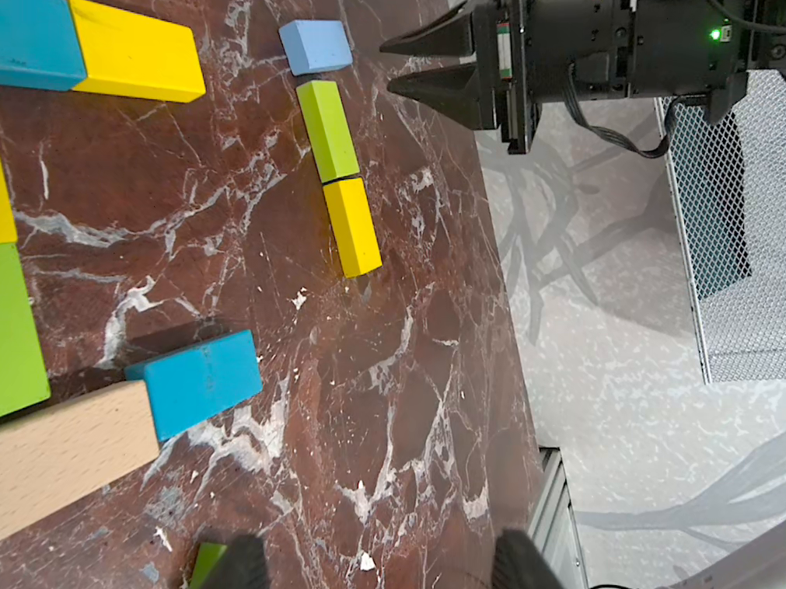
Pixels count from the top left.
Longest side of the yellow block at (x=137, y=49) — how long? (in centimetres) Reply in plain English. Answer: Looks like 5.4 cm.
Camera distance of the plain wooden block at (x=23, y=467)? (in centimetres) Reply in plain English. Answer: About 16.2 cm.
Width across the yellow block at (x=137, y=49), please. (in centimetres) Reply in plain English. Answer: Approximately 3.4 cm.
